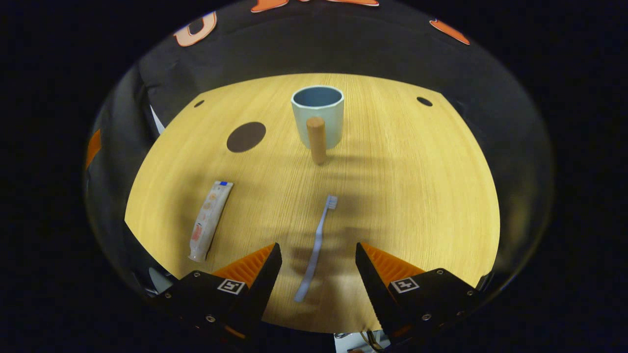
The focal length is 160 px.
> Report the depth value at the point at <318, 146>.
A: 5.1 in
B: 3.2 in
C: 8.0 in
C: 8.0 in
> What depth would a depth sensor at the camera report for the point at <438, 159>?
A: 9.4 in
B: 19.8 in
A: 9.4 in
> Is distance camera to the point at <433, 96> smaller than 7.9 in?
A: Yes
B: No
B: No
> Is the point at <330, 171> more in the foreground than the point at <405, 254>?
A: Yes
B: No
B: No
> What distance separates the point at <300, 117> from the camera?
A: 4.0 in
B: 8.3 in
C: 1.9 in
D: 0.9 in
B: 8.3 in
> I want to know how far the point at <446, 208> is from the camera.
A: 4.5 in
B: 7.6 in
B: 7.6 in
